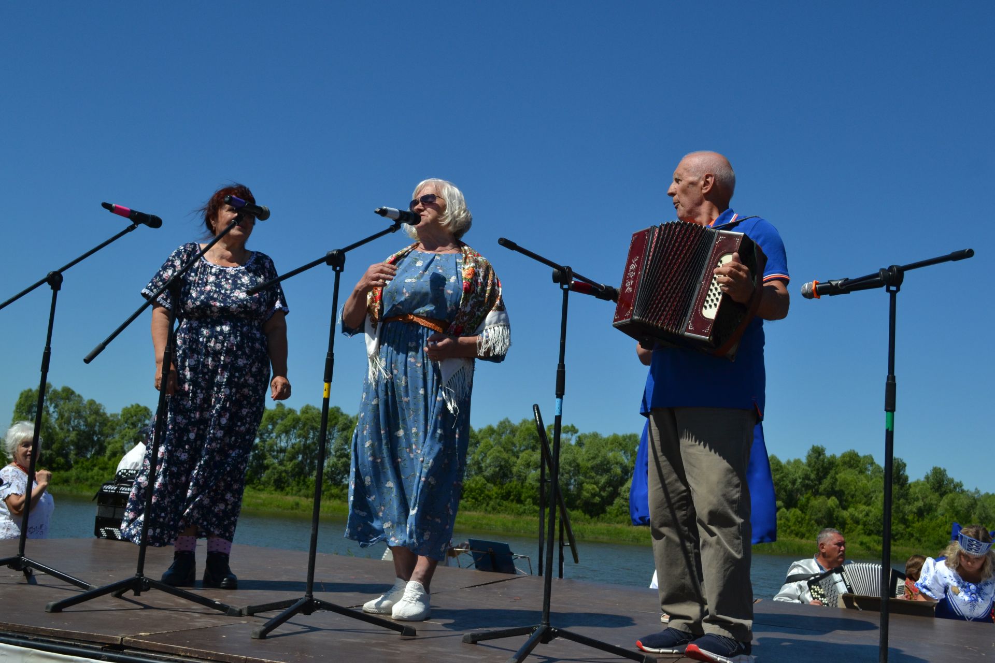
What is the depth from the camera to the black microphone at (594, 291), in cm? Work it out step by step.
Opposite edges: (570, 285), (618, 295)
Physical size across the view ≈ 16.2 cm
Size in pixels = sqrt((618 - 570)^2 + (295 - 285)^2) = 49 px
Focal length ≈ 890 px
Depth = focal length * physical size / size in pixels = 890 * 16.2 / 49 = 294.2 cm
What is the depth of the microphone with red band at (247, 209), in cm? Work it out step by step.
Opposite edges: (224, 199), (270, 215)
Physical size across the view ≈ 19.0 cm
Size in pixels = sqrt((270 - 224)^2 + (215 - 199)^2) = 49 px
Depth = focal length * physical size / size in pixels = 890 * 19.0 / 49 = 345.1 cm
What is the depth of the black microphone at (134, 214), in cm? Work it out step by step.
Opposite edges: (101, 206), (162, 223)
Physical size across the view ≈ 25.1 cm
Size in pixels = sqrt((162 - 101)^2 + (223 - 206)^2) = 63 px
Depth = focal length * physical size / size in pixels = 890 * 25.1 / 63 = 354.6 cm
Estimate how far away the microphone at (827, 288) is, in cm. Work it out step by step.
Opposite edges: (801, 294), (849, 291)
Physical size across the view ≈ 15.0 cm
Size in pixels = sqrt((849 - 801)^2 + (294 - 291)^2) = 48 px
Depth = focal length * physical size / size in pixels = 890 * 15.0 / 48 = 278.1 cm
